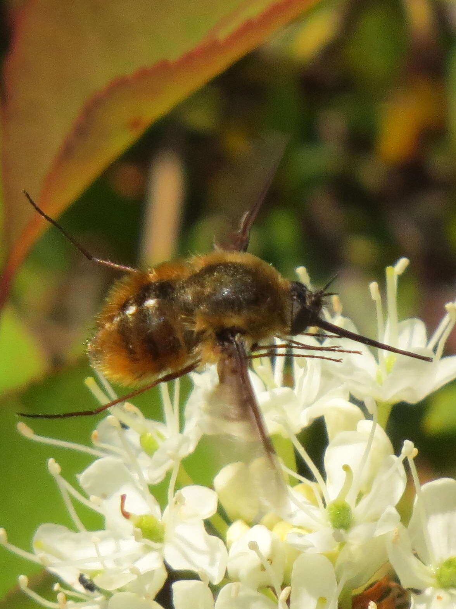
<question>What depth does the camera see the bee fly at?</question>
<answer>In this image, the depth of the bee fly is roughly 5.6cm.</answer>
